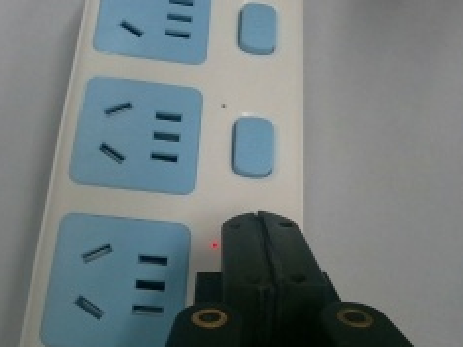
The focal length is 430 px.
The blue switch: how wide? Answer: 1.2 centimeters
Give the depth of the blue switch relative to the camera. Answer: 12.3 centimeters
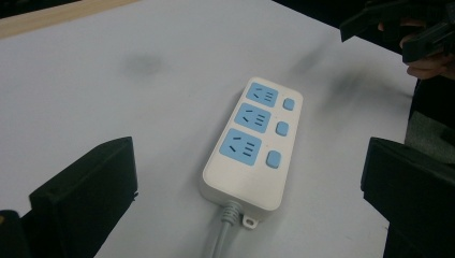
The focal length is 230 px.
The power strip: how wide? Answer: 6.9 centimeters
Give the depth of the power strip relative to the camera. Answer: 22.5 centimeters
